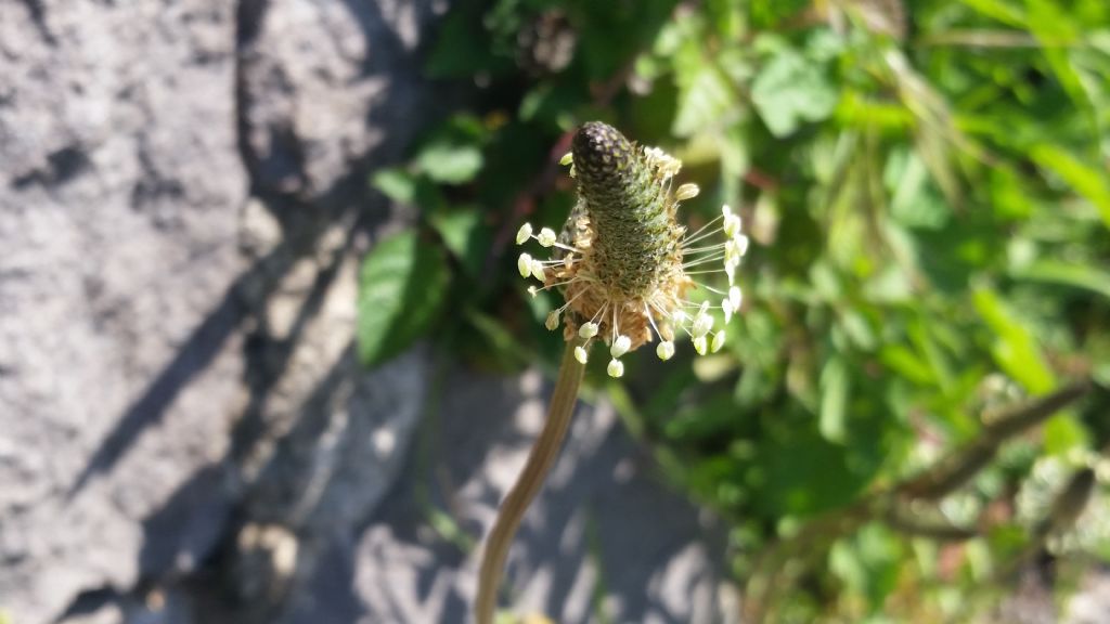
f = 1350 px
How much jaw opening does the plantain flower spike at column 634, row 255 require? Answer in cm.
About 2.1 centimeters.
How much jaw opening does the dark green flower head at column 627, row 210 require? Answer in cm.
About 0.7 centimeters.
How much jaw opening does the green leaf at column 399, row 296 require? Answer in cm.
About 1.2 centimeters.
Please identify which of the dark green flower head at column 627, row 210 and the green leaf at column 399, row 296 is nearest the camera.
The dark green flower head.
